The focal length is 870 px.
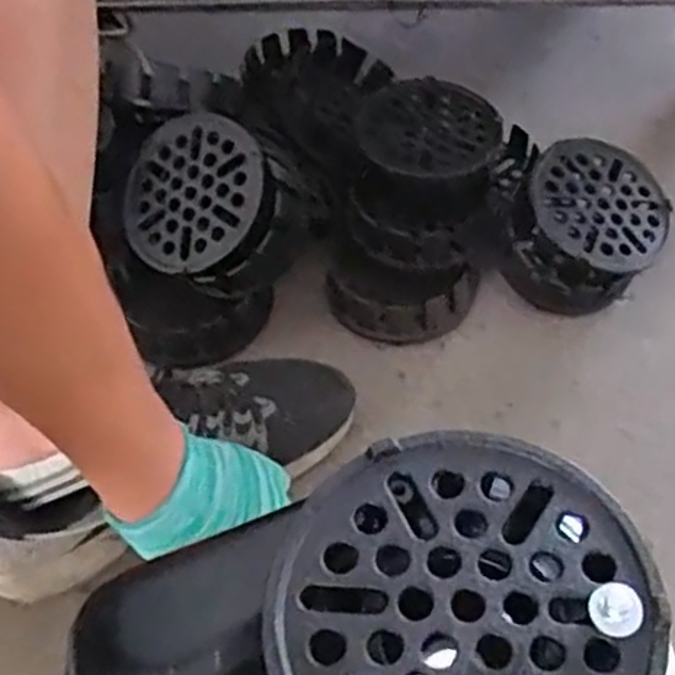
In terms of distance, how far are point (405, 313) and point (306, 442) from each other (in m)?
0.159

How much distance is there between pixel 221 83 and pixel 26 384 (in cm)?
50.3

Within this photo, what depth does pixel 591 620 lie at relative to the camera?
0.924 ft

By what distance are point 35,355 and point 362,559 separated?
0.189 m

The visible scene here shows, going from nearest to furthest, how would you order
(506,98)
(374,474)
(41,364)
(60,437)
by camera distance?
(374,474)
(41,364)
(60,437)
(506,98)

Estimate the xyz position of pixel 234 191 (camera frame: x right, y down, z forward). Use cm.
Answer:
(-8.0, -11.7, 72.9)

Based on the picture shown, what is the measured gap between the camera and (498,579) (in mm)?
294

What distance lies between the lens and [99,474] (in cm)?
49.3

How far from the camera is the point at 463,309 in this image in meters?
0.748

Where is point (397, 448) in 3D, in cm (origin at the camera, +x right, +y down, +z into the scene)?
(2.3, 4.2, 32.4)

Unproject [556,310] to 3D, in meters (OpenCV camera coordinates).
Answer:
(0.193, -0.024, 0.748)

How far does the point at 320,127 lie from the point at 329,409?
0.885 ft

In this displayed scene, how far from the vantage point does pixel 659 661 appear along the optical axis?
272mm

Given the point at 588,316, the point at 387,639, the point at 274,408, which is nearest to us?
the point at 387,639

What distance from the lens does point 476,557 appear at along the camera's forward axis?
299mm

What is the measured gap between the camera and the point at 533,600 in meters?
0.288

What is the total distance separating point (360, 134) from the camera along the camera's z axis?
2.537ft

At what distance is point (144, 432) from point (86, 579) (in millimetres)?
221

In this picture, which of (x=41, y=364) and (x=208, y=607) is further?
(x=41, y=364)

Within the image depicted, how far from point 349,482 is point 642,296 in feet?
1.716

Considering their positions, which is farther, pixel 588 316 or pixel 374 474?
pixel 588 316

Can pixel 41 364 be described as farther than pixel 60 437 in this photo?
No

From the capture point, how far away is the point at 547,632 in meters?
0.281
